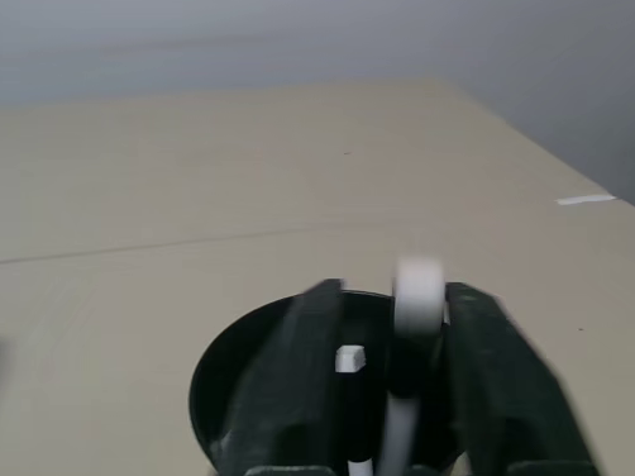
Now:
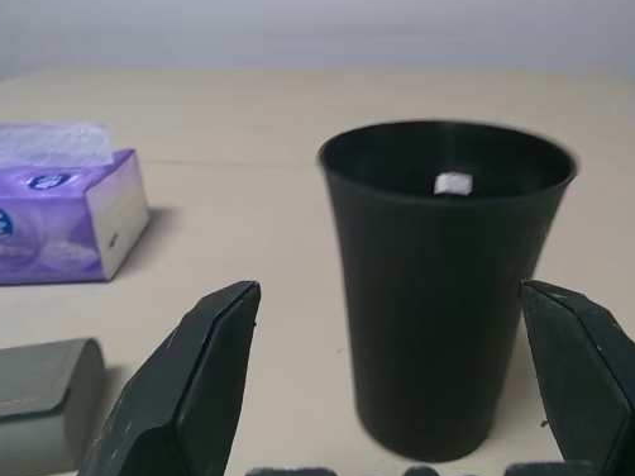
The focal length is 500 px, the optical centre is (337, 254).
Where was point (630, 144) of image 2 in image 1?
[473, 169]
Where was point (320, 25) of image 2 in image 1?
[143, 47]
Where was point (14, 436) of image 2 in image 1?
out of view
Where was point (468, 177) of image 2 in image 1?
[357, 357]
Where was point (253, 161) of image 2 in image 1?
[92, 245]
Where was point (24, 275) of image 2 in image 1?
out of view
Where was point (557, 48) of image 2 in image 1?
[388, 57]
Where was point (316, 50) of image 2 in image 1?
[143, 73]
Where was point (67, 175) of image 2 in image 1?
out of view
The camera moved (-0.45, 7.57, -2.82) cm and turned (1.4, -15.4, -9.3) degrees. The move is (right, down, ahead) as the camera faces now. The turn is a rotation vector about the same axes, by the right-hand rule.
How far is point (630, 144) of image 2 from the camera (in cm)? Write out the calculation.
In image 1: (473, 169)
Lens distortion: small
Corrected for the turn = (473, 169) rotated by (-1.4, 15.4, 9.3) degrees = (645, 209)
Shift in y = 209 - 144 = 65 px
Pixels from centre = 209 - 254 = -45 px
Depth = (focal length * move down - pixels from centre * move ahead) / shift = (500 * 7.57 - (-45) * (-2.82)) / 65 = (3785 - 126.9) / 65 = 3658.1 / 65 = 56.3 cm
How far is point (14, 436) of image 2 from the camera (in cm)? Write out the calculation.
In image 1: out of view, so can't triangulate
Depth: about 18.6 cm
